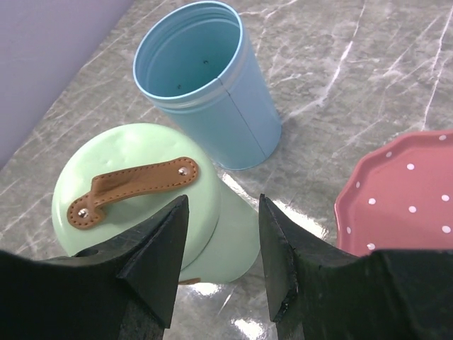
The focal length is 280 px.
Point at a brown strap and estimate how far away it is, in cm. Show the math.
Position in the image: (114, 187)
Opposite edges: (67, 213), (190, 159)
Apparent size = √((190 − 67)² + (213 − 159)²) = 134 px
True size ≈ 8.0 cm
Distance from the camera = focal length × true size / apparent size = 280 × 8.0 / 134 = 16.7 cm
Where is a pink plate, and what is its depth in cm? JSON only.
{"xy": [393, 205], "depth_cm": 26.7}
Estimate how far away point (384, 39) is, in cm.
34.6
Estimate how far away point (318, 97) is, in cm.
34.9
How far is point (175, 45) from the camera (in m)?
0.285
